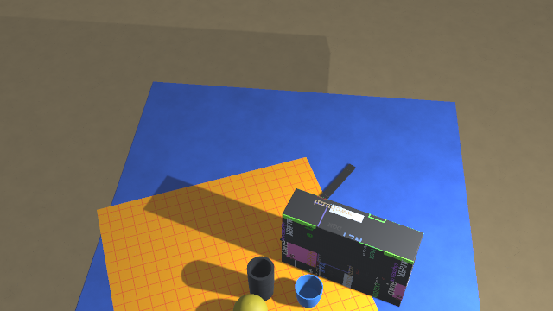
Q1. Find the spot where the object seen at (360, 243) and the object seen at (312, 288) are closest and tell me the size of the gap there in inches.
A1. 1

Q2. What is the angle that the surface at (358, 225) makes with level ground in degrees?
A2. 0

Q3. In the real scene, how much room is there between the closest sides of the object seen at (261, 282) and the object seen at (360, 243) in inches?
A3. 2

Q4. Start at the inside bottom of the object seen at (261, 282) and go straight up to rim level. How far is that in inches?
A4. 3

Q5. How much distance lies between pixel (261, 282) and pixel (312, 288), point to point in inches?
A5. 4

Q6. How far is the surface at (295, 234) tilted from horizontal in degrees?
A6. 90

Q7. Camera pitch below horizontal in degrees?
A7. 49

